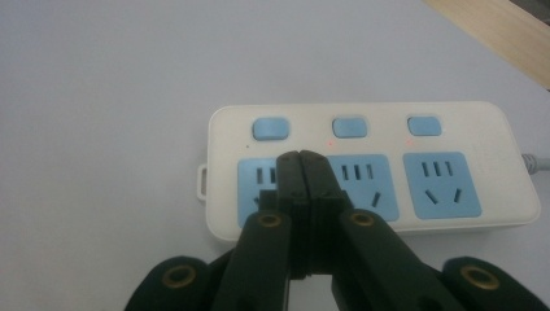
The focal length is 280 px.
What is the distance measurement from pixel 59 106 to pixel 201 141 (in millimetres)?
95

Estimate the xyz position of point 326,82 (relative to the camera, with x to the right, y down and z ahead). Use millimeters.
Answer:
(36, -51, 198)

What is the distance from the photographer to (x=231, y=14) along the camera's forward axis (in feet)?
0.70

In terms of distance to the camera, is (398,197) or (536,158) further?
(536,158)

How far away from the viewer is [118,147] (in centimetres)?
17.1

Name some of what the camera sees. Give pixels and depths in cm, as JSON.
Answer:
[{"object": "power strip", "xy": [370, 167], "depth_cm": 14.3}]

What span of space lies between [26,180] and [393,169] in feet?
0.67

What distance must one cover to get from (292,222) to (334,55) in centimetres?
16.2

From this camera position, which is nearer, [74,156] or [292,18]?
[74,156]

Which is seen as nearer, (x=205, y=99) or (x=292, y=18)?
(x=205, y=99)

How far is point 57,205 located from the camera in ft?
0.51

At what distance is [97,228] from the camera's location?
0.504 ft

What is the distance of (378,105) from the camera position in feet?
0.52

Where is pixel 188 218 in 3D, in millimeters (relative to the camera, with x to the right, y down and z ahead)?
(-48, 36, 158)

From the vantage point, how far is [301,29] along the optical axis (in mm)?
214

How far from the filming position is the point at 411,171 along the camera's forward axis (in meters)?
0.14

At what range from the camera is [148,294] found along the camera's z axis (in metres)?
0.05

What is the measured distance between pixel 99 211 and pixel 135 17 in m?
0.14
